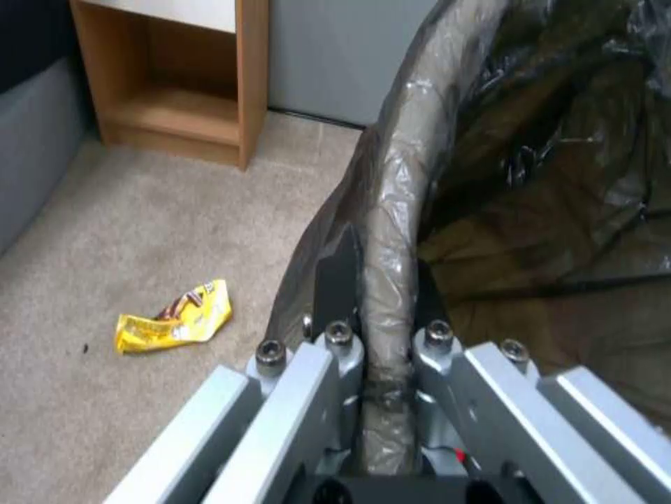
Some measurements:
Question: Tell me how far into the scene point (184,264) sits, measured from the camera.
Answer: 0.694 m.

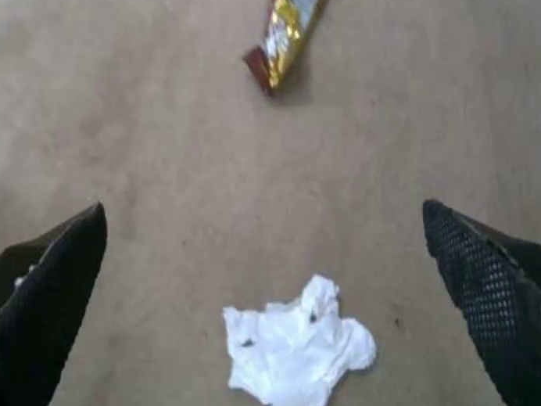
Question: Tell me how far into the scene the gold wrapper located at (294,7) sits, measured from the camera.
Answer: 0.362 m.

